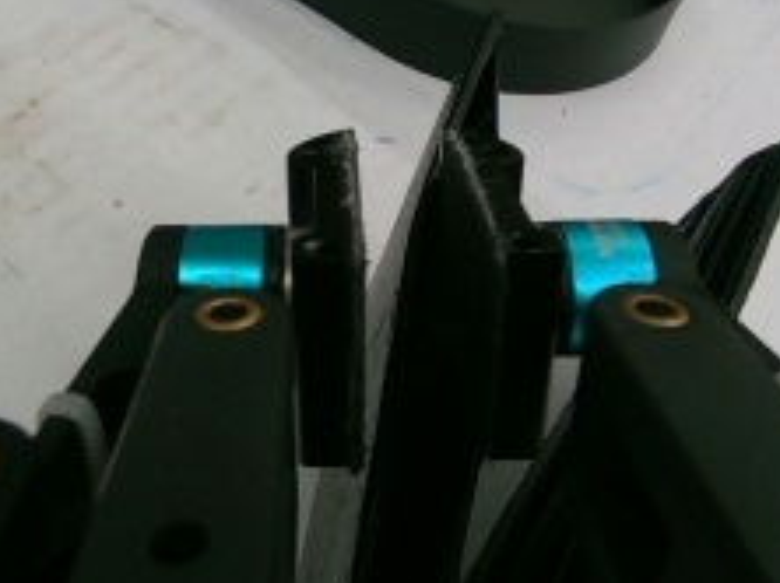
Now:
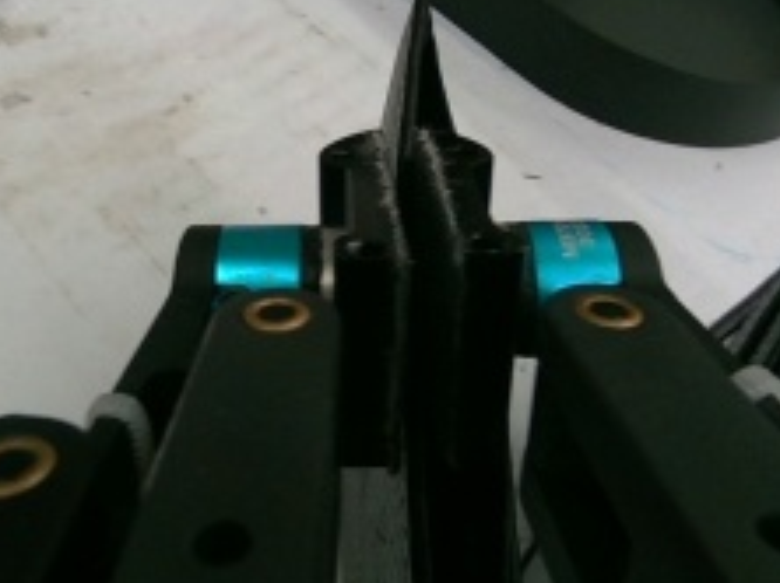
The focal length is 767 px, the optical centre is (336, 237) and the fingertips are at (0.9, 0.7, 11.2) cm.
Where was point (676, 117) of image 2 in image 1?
[523, 69]
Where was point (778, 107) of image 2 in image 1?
[614, 47]
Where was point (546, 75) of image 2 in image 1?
[392, 42]
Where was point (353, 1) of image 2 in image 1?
out of view
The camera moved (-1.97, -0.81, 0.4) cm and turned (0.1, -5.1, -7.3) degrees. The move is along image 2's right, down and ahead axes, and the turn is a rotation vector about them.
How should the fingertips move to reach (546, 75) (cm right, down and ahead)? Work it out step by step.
Match in image 1: (392, 42)
Lens distortion: small
Without the rotation = (392, 42) rotated by (-0.1, 5.1, 7.3) degrees = (486, 54)
Shift in x = 486 - 546 = -60 px
Pixels from centre = 486 - 336 = 150 px
Depth = (focal length * move right - pixels from centre * move ahead) / shift = (767 * (-1.97) - 150 * 0.4) / (-60) = (-1510.99 - 60) / (-60) = -1570.99 / (-60) = 26.2 cm
Right of the camera = (x - centre x) * depth / focal length = (546 - 336) * 26.2 / 767 = 7.2 cm
Down from the camera = (y - centre y) * depth / focal length = (75 - 237) * 26.2 / 767 = -5.5 cm
Offset = (right, down, depth) - fingertips = (7.2, -5.5, 26.2) - (0.9, 0.7, 11.2) = (6.3, -6.2, 15.0) cm
Between the fingers? no
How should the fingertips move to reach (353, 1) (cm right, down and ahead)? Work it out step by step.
Match in image 1: out of view, so can't triangulate
Estimated depth ≈ 27.5 cm
Right of the camera = (x - centre x) * depth / focal length = (353 - 336) * 27.5 / 767 = 0.6 cm
Down from the camera = (y - centre y) * depth / focal length = (1 - 237) * 27.5 / 767 = -8.5 cm
Offset = (right, down, depth) - fingertips = (0.6, -8.5, 27.5) - (0.9, 0.7, 11.2) = (-0.3, -9.2, 16.3) cm
Between the fingers? no
